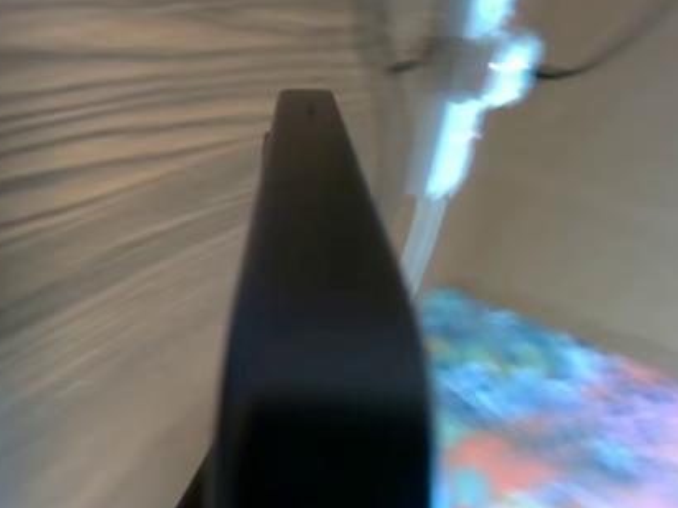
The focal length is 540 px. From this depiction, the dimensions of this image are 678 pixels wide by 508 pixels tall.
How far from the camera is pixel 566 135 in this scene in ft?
2.620

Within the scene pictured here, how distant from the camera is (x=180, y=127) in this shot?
17.2cm

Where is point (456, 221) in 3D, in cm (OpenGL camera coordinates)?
(17.1, 4.9, -82.6)

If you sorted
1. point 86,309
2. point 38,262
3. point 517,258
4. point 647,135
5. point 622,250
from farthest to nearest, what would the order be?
point 517,258
point 622,250
point 647,135
point 86,309
point 38,262

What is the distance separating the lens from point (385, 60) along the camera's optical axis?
0.321m

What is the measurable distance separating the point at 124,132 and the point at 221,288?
104mm

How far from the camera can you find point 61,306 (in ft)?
0.495

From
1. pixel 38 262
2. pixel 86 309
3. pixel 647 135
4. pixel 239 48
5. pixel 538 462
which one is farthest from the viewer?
pixel 538 462

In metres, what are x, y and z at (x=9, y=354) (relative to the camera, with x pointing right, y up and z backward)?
(-0.092, -0.028, -0.138)

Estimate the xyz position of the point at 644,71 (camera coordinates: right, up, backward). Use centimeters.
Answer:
(38.5, 23.3, -73.6)

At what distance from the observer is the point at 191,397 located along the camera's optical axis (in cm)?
24.8

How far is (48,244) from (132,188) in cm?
3.3

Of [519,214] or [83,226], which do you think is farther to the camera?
[519,214]

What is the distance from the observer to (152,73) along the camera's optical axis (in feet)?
0.498

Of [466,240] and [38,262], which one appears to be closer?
[38,262]

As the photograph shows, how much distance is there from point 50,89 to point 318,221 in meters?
0.097

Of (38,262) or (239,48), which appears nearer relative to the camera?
(38,262)

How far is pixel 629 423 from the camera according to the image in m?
0.930

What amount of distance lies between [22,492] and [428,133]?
0.406 m

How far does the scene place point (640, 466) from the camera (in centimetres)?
94.9

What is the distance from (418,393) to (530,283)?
912 mm

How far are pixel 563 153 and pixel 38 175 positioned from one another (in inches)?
31.38

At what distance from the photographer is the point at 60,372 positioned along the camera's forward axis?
16.0cm
